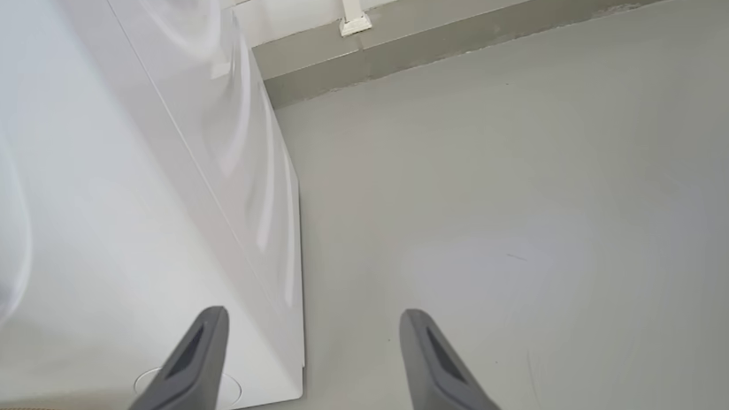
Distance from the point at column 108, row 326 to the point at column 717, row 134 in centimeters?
Roughly 73.2 cm in a straight line.

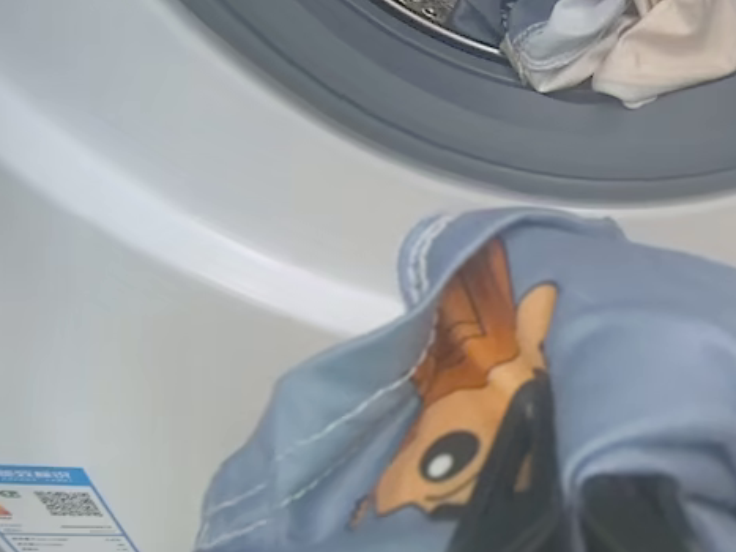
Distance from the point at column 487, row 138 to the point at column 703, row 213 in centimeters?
Roughly 8.7 cm in a straight line.

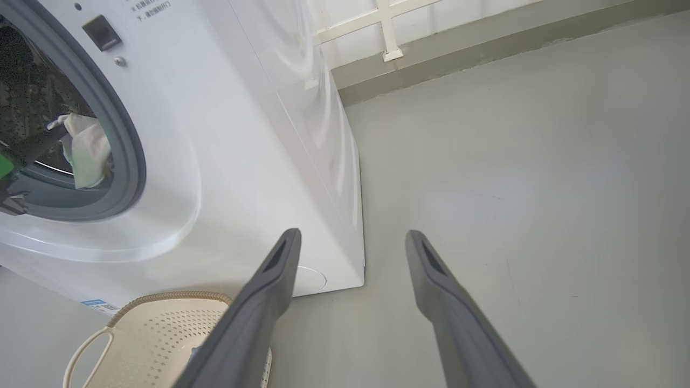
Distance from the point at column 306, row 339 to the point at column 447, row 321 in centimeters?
Roughly 42.0 cm in a straight line.

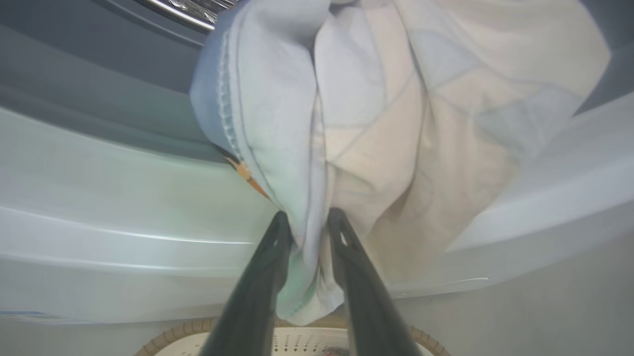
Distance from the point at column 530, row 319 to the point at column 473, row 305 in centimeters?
Roughly 8.8 cm in a straight line.

